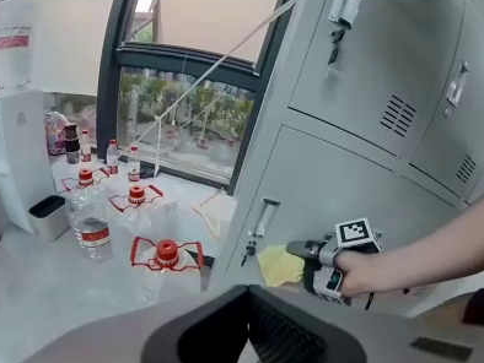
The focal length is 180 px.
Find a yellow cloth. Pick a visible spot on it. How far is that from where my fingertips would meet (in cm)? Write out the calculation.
Where the fingertips would meet: pixel (254, 280), depth ≈ 11.0 cm
Yellow cloth: pixel (281, 267), depth ≈ 40.5 cm
Ahead = object depth - fingertip depth = 40.5 - 11.0 = 29.5 cm
Right of the fingertips ≈ 8.5 cm
Down from the fingertips ≈ 11.4 cm
Distance = sqrt(ahead^2 + right^2 + down^2) = sqrt(29.5^2 + 8.5^2 + 11.4^2) = 32.7 cm
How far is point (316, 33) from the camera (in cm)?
23.1
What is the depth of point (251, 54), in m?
0.840
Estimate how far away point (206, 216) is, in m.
0.920
